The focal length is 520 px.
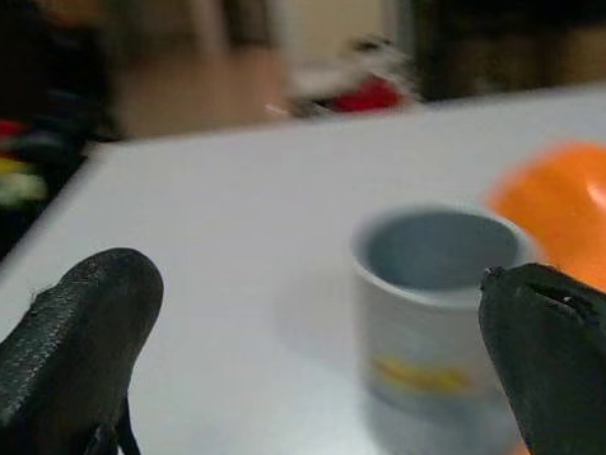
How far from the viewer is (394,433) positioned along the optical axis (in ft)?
0.819

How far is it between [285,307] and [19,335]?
0.278 meters

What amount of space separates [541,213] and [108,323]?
1.135 ft

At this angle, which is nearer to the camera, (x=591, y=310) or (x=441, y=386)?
(x=591, y=310)

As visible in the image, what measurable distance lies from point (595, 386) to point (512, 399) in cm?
2.4

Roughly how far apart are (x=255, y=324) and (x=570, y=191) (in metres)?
0.229

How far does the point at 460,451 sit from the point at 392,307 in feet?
0.255

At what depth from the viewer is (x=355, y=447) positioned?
246 millimetres

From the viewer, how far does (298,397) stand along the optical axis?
0.907 feet

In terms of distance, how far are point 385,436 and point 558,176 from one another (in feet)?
0.736

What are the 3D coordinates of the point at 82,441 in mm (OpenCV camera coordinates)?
(-29, 28, 66)

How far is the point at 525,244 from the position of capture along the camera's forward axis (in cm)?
23.1

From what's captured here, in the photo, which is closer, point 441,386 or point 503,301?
point 503,301

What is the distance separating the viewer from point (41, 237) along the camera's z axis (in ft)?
1.557

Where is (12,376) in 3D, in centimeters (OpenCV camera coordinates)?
(-3.4, 1.7, 5.8)

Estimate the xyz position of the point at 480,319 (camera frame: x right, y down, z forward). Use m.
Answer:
(0.036, 0.019, 0.107)

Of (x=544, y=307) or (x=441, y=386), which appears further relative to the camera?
(x=441, y=386)

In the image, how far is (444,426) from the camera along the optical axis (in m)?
0.249

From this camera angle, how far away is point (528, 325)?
85 millimetres

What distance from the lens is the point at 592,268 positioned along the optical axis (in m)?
0.329

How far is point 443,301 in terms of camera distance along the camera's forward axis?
0.209 metres
